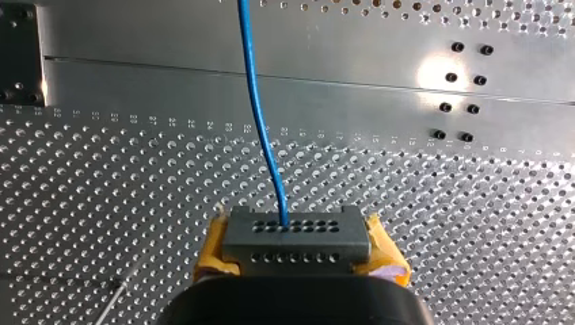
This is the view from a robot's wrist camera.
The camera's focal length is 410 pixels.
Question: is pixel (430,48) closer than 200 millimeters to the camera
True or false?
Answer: False.

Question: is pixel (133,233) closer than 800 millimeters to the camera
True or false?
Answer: True.

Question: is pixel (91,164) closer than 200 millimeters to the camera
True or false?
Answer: False.

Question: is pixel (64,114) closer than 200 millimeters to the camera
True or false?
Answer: False.

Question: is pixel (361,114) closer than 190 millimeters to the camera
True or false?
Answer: False.

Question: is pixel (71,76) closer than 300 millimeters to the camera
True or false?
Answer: False.

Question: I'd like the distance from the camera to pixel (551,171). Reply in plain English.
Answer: Pixel (551,171) is at a depth of 455 millimeters.

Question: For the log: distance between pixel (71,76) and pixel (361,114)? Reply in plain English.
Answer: A straight line from pixel (71,76) to pixel (361,114) would be 302 millimeters long.

